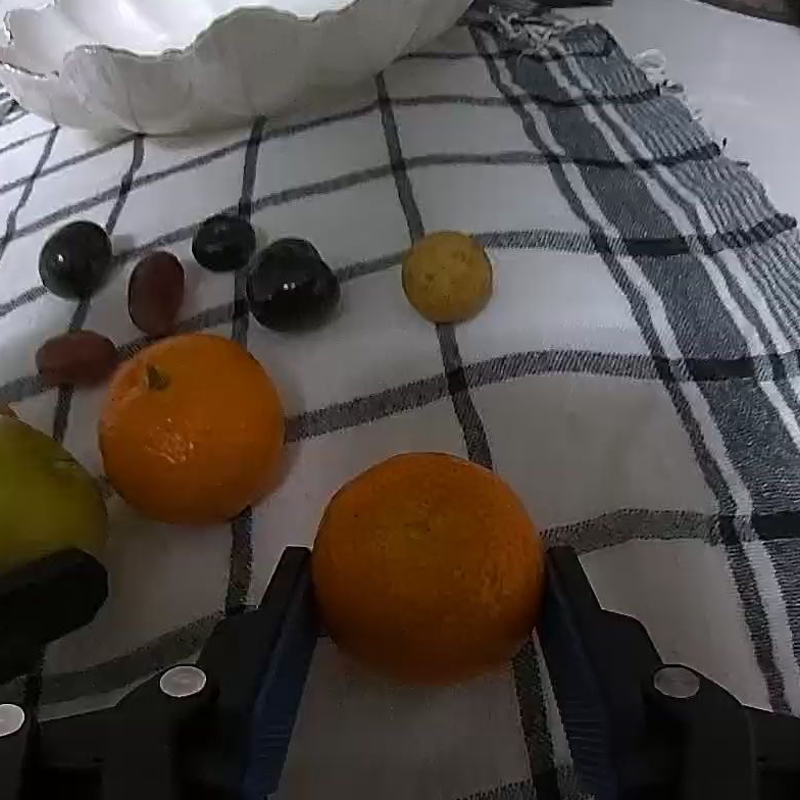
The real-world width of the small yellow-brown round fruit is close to 2.6 cm.
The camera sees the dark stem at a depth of 12.9 cm.
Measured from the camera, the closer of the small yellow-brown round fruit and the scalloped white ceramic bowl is the small yellow-brown round fruit.
